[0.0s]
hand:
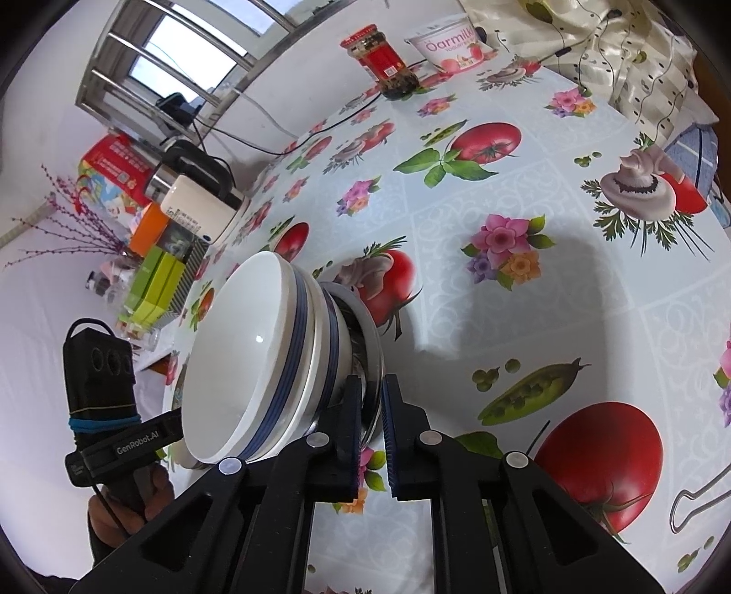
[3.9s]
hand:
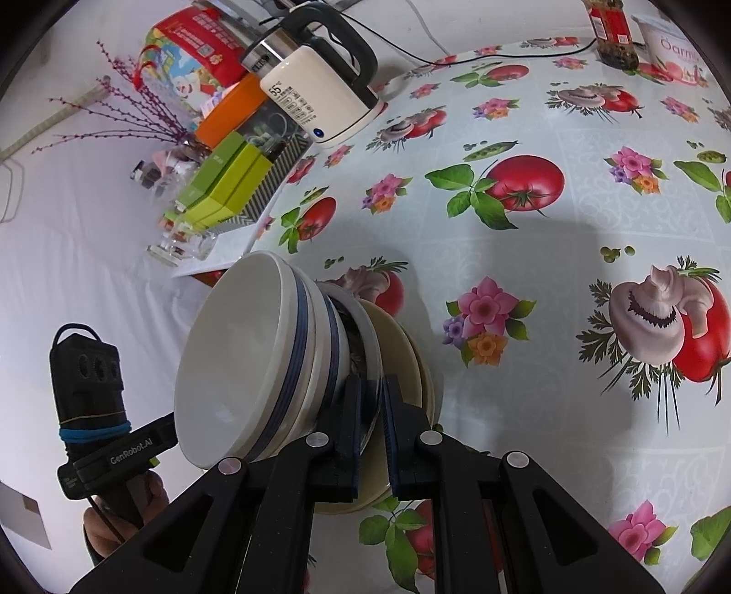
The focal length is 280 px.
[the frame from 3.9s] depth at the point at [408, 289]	20.9 cm
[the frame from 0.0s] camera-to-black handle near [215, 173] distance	45.3 cm
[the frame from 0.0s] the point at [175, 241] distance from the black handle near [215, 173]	37.3 cm
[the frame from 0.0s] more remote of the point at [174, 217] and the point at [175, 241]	the point at [175, 241]
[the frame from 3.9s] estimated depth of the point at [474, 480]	5.7 cm
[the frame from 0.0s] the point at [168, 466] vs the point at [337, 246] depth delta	7.7 cm
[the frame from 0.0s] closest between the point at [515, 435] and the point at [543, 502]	the point at [543, 502]
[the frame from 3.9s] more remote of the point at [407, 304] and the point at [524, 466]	the point at [407, 304]
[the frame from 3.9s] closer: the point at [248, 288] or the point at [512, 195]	the point at [248, 288]
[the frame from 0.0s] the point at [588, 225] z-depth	12.1 cm
